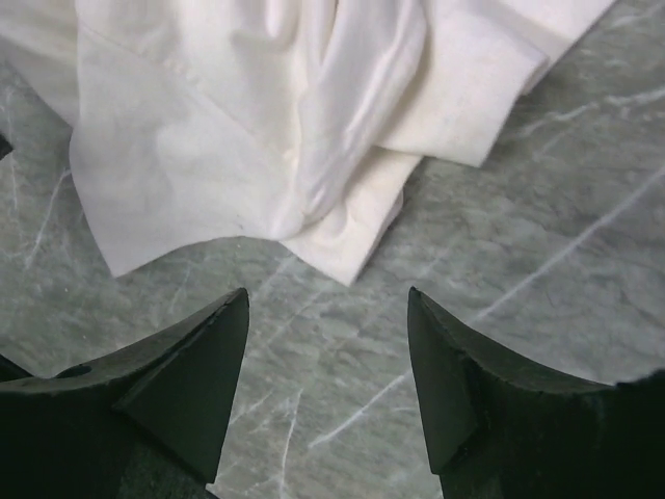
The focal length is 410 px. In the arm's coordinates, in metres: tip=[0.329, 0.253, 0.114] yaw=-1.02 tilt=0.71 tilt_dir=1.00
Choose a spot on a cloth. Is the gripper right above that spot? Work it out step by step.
Cloth: at (277, 120)
Going straight down, the gripper lands at: (393, 239)
Error right in the image ≈ -0.054 m
Error up in the image ≈ 0.066 m
Image right, in the arm's axes = (cos(yaw), sin(yaw)) = (cos(-1.02), sin(-1.02)) = (0.523, -0.852)
Image up, in the arm's axes = (-sin(yaw), cos(yaw)) = (0.852, 0.523)
Move = error right · image right + error up · image up = -0.054 · (0.523, -0.852) + 0.066 · (0.852, 0.523) = (0.028, 0.081) m
Goal = tip + move = (0.329, 0.253) + (0.028, 0.081) = (0.357, 0.334) m
Length of the move = √(0.028² + 0.081²) = 0.086 m
Lined up (within 0.02 m)? 0.086 ≥ 0.02, so no
